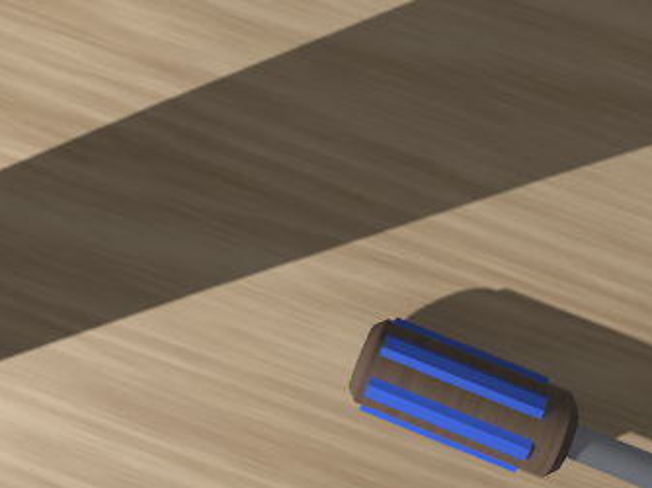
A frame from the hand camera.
Depth of the screwdriver @ <547, 432> from the viewer?
(A) 738 millimetres
(B) 194 millimetres
(C) 378 millimetres
Answer: B
How far does the camera sit from the spot at <455, 106>?
(A) 668 millimetres
(B) 220 millimetres
(C) 318 millimetres
(D) 461 millimetres
Answer: B
Tell me the distance from the viewpoint to the spot at <582, 262>.
(A) 214 millimetres
(B) 135 millimetres
Answer: A
How far into the scene is the spot at <492, 155>, counting from the camera?
(A) 218 millimetres
(B) 114 millimetres
(C) 60 millimetres
(D) 31 millimetres
Answer: A
How far back from the lens is the spot at <303, 244>?
(A) 142 millimetres
(B) 229 millimetres
(C) 55 millimetres
(D) 88 millimetres
Answer: B
